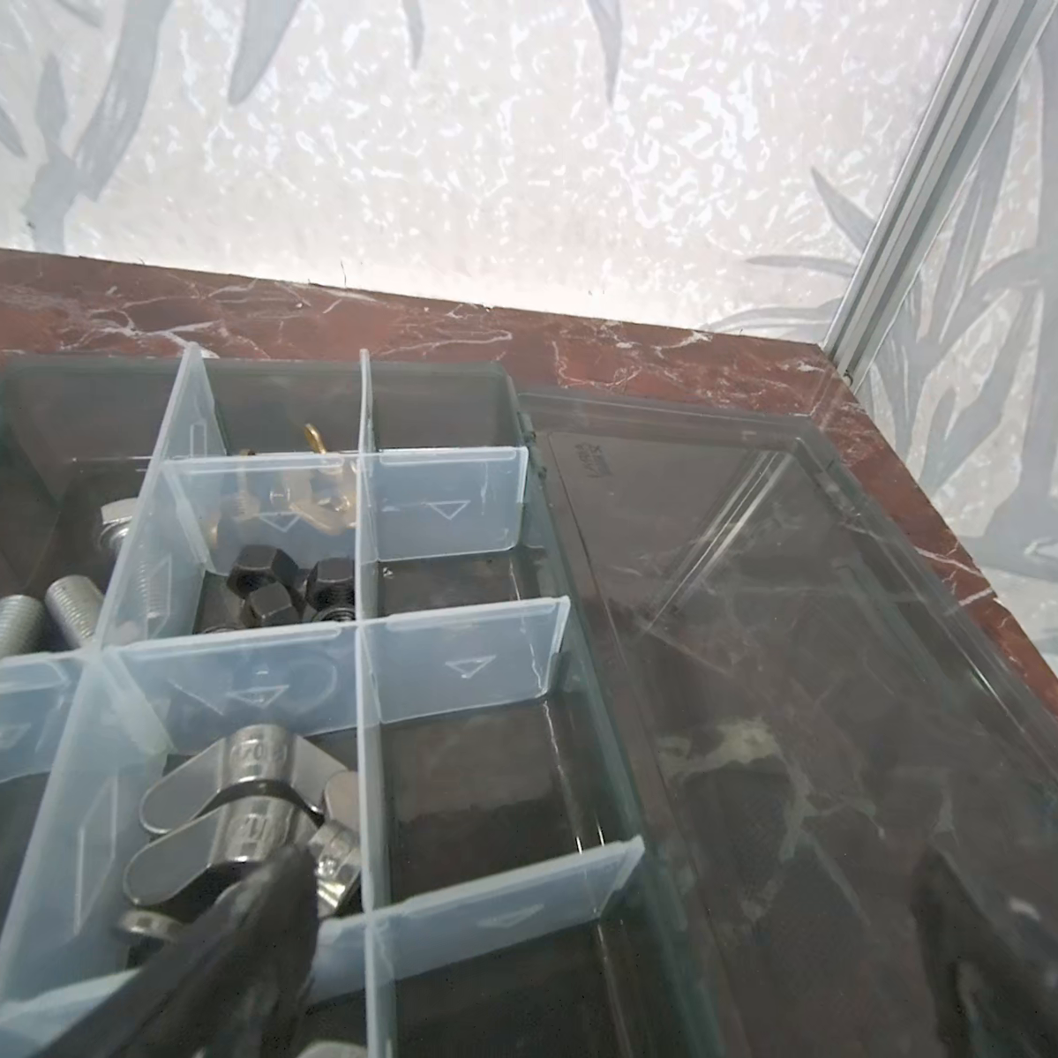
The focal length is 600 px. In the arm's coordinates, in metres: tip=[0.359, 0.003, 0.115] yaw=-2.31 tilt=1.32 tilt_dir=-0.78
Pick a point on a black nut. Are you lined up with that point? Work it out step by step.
Black nut: at (261, 567)
Going straight down, the gripper lands at: (552, 1030)
Error right in the picture ≈ -0.120 m
Error up in the picture ≈ 0.115 m
Picture right, in the arm's axes = (cos(yaw), sin(yaw)) = (cos(-2.31), sin(-2.31)) = (-0.674, -0.739)
Picture up, in the arm's axes = (-sin(yaw), cos(yaw)) = (0.739, -0.674)
Move = error right × picture right + error up × picture up = -0.120 × (-0.674, -0.739) + 0.115 × (0.739, -0.674) = (0.166, 0.011) m
Goal = tip + move = (0.359, 0.003) + (0.166, 0.011) = (0.525, 0.014) m
Length of the move = √(0.166² + 0.011²) = 0.166 m
Lined up (within 0.02 m)? 0.166 ≥ 0.02, so no
